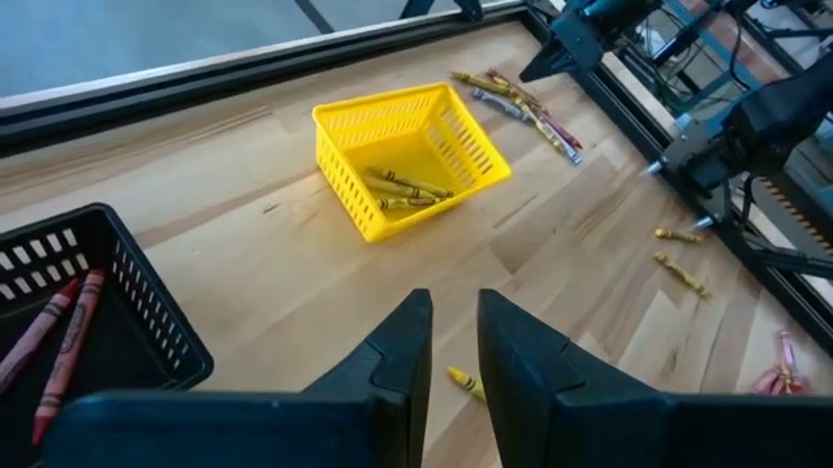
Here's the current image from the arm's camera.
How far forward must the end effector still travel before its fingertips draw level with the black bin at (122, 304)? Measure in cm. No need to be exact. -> 12 cm
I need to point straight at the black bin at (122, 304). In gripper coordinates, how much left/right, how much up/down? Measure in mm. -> 189 mm to the left, 69 mm down
